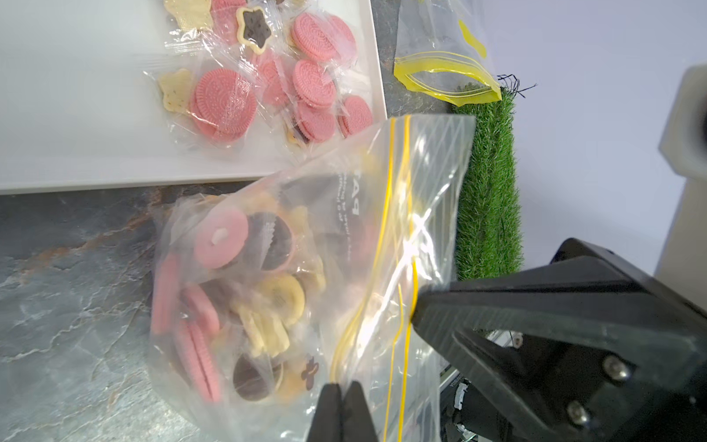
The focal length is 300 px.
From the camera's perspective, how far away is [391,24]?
0.407 meters

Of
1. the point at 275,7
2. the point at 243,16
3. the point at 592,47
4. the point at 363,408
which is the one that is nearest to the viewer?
the point at 363,408

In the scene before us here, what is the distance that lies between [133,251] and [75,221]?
0.034 m

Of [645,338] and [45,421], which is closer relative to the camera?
[645,338]

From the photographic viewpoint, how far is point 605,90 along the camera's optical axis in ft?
1.759

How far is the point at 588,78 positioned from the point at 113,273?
71.4cm

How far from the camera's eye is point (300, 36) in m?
0.268

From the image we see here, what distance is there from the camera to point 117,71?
0.183 m

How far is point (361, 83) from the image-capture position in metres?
0.336

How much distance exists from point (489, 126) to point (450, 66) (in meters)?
0.111

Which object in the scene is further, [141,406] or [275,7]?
[275,7]

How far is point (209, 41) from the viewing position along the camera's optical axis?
220 mm

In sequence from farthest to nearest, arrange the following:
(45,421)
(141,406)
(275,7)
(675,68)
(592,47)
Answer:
(592,47)
(675,68)
(275,7)
(141,406)
(45,421)

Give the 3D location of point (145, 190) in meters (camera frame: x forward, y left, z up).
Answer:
(0.190, 0.140, 0.019)

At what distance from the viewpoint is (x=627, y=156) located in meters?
0.531

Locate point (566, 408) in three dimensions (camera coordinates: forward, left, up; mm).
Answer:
(101, -70, -58)

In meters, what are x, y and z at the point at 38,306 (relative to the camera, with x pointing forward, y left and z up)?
(0.149, 0.173, -0.044)

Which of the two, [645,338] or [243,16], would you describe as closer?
[645,338]

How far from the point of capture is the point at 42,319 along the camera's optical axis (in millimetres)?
150

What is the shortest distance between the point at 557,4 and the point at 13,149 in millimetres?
746

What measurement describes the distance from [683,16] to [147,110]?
703 mm

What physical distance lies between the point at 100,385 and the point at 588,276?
0.821ft

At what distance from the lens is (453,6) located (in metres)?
0.408
